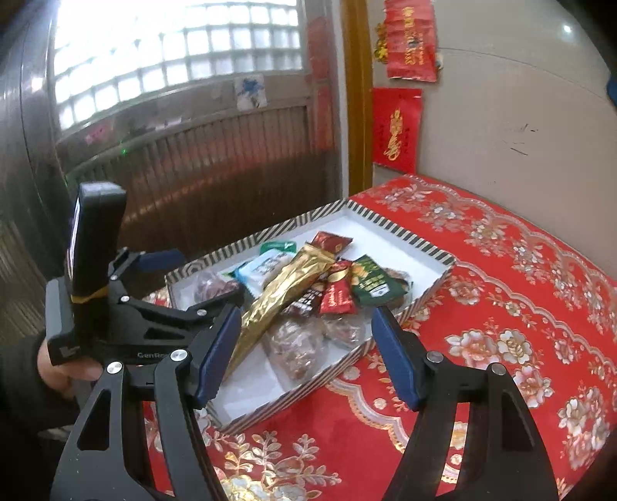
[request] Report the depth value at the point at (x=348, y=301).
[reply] 219 mm
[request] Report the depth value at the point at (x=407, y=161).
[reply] 610 mm
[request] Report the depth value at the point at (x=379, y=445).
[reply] 145 mm
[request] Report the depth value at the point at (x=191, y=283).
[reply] 314 mm
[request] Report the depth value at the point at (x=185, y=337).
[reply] 129 mm
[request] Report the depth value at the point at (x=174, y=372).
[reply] 64 mm
